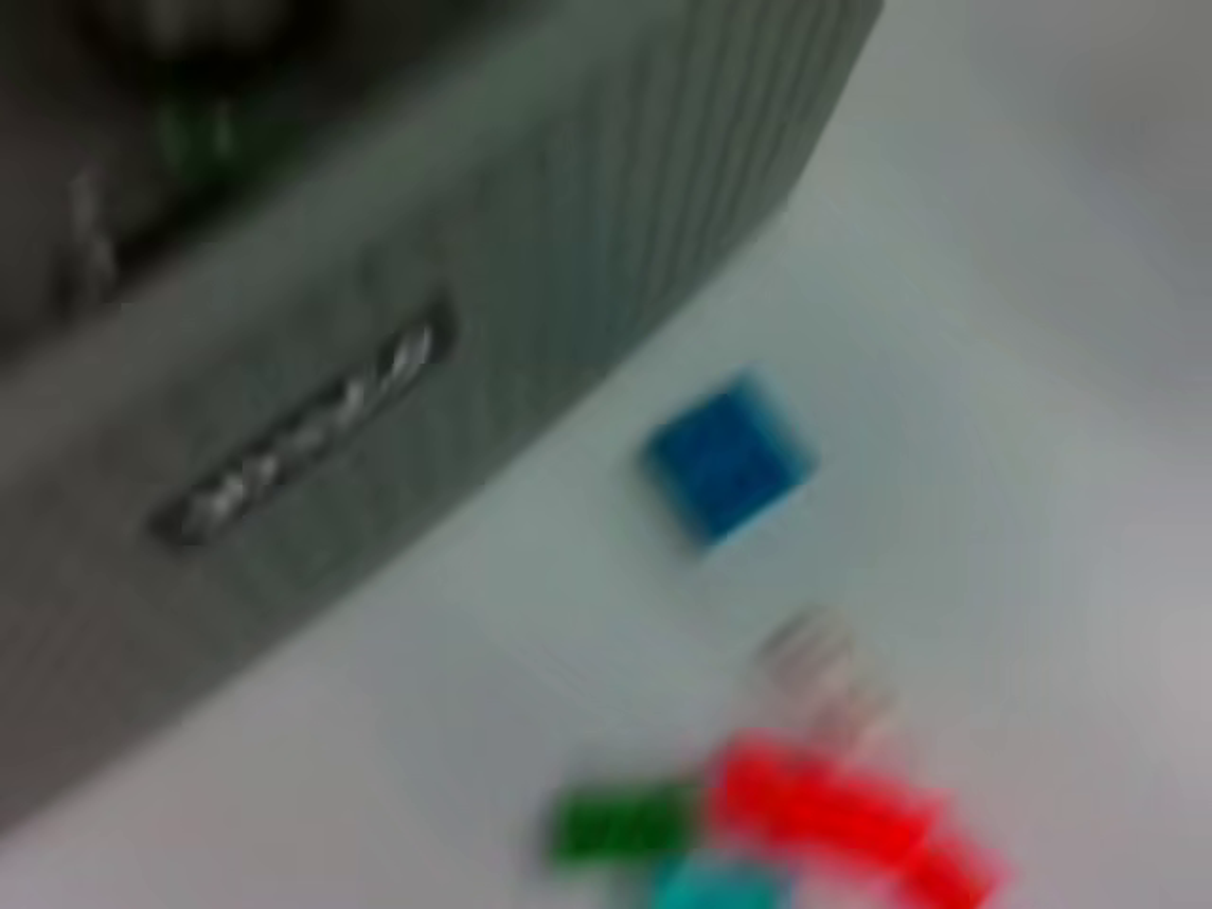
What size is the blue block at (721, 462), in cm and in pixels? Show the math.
Physical span ≈ 3.6 cm
Edges: (667, 502), (781, 420)
Apparent span = sqrt((781 - 667)^2 + (502 - 420)^2) = 140 px
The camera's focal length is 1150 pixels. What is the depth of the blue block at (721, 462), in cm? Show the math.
Distance from the camera = focal length * physical span / apparent span = 1150 * 3.6 / 140 = 29.6 cm
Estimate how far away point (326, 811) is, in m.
0.265
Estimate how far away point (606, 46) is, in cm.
16.0
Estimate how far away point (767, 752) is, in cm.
27.2
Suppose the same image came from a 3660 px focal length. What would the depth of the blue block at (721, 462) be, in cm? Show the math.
Distance from the camera = focal length * physical span / apparent span = 3660 * 3.6 / 140 = 94.1 cm
